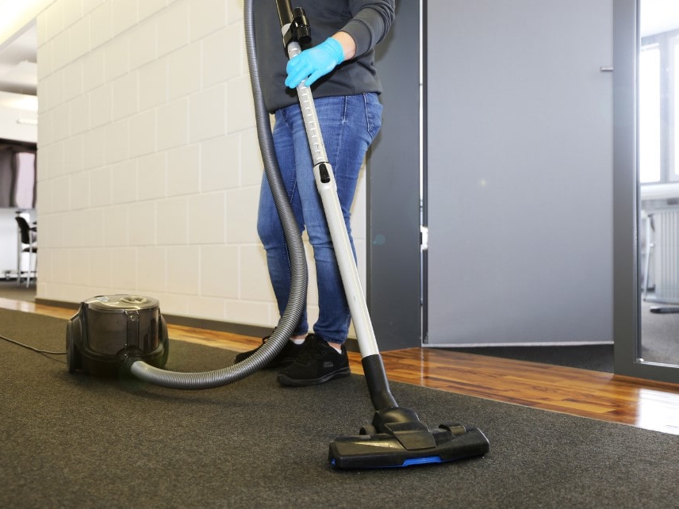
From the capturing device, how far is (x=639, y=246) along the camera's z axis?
1598 mm

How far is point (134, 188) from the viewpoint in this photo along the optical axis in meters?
3.16

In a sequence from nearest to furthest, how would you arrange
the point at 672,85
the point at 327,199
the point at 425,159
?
the point at 327,199 < the point at 672,85 < the point at 425,159

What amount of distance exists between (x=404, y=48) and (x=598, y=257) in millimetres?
1019

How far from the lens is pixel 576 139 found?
2261 millimetres

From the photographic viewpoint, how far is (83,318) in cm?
146

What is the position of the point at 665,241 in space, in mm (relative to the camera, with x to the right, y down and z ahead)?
(847, -34, 1623)

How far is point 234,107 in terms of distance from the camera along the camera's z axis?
8.20 feet

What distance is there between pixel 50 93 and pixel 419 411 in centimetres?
362

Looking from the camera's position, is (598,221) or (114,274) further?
(114,274)

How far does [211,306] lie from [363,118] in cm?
150

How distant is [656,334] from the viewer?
1.57 m

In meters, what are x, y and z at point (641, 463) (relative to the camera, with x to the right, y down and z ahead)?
(0.43, 0.30, 0.90)

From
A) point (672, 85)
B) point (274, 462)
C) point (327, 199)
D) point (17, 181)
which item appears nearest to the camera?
point (274, 462)

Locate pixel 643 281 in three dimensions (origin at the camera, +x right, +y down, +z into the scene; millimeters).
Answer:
(785, 71, 1615)

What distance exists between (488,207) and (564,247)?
1.04ft

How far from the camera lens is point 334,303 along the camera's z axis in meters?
1.45

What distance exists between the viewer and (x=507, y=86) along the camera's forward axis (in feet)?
7.37

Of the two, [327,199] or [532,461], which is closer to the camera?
[532,461]

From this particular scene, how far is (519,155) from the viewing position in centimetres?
224

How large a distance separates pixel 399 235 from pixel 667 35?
958 mm

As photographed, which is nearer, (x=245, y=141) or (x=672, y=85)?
(x=672, y=85)

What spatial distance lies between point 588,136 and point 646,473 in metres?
1.65
